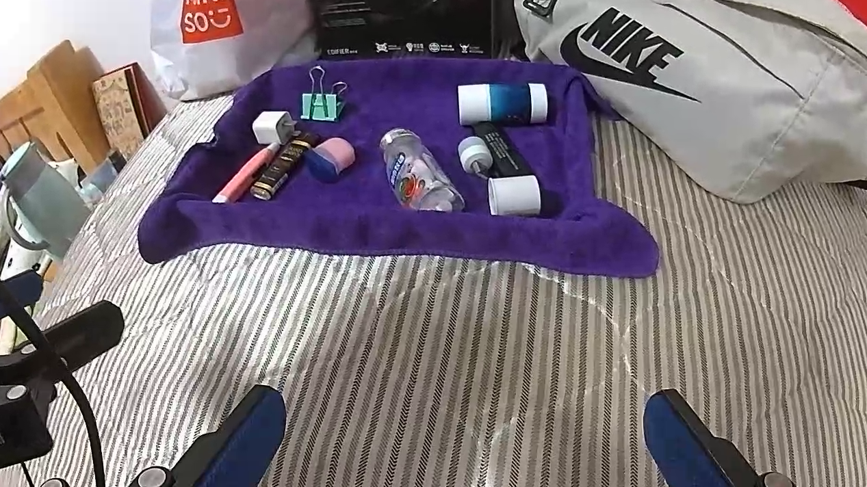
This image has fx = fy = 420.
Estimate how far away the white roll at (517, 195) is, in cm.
28.3
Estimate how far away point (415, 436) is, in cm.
21.5
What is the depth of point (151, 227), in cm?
26.9
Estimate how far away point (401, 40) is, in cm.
42.8
